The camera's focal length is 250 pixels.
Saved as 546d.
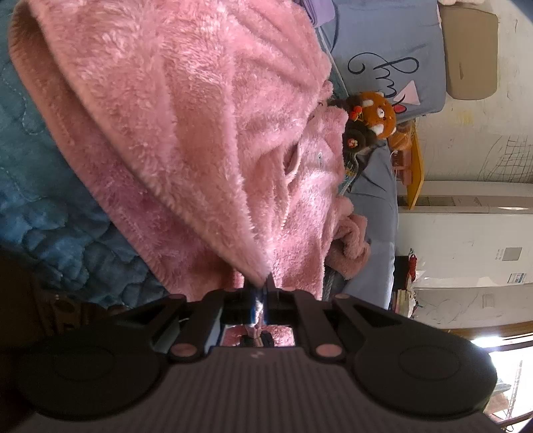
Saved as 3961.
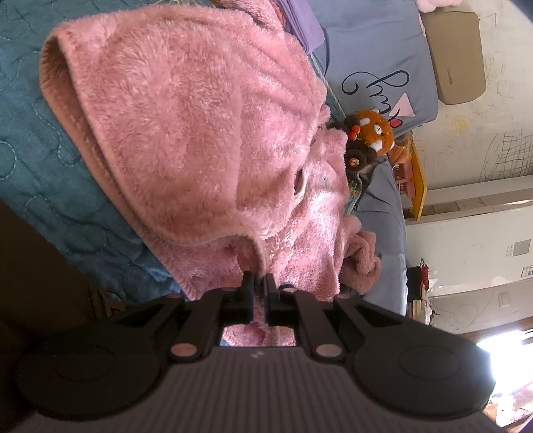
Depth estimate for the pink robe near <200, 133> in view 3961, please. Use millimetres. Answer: Depth: 149 mm.
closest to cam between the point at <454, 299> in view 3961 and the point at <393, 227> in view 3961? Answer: the point at <393, 227> in view 3961
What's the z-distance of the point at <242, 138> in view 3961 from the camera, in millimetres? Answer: Close to 204 mm.
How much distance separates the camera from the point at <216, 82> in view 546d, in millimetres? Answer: It's about 145 mm away.
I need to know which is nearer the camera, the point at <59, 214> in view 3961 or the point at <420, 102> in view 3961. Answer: The nearer one is the point at <59, 214> in view 3961.
